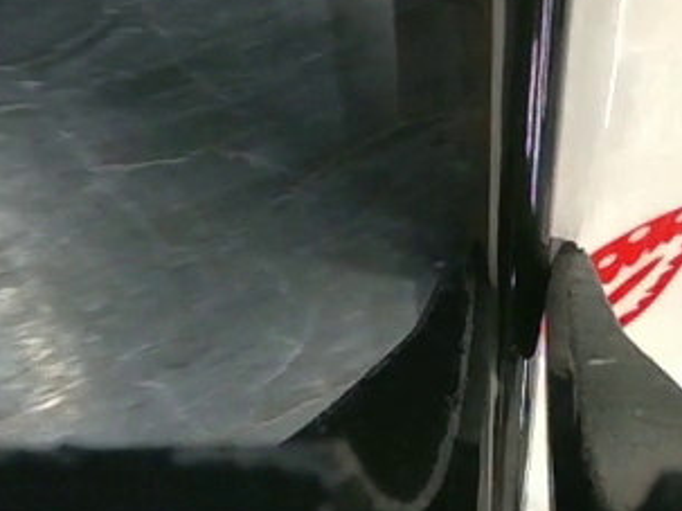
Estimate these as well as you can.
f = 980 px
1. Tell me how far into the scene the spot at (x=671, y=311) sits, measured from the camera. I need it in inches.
7.3
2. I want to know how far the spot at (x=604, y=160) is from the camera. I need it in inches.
5.6
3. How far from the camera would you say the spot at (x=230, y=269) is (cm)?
13.1
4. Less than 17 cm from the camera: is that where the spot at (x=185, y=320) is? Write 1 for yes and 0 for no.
1
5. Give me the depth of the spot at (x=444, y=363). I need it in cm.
10.1
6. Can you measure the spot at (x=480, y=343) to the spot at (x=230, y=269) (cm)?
3.9
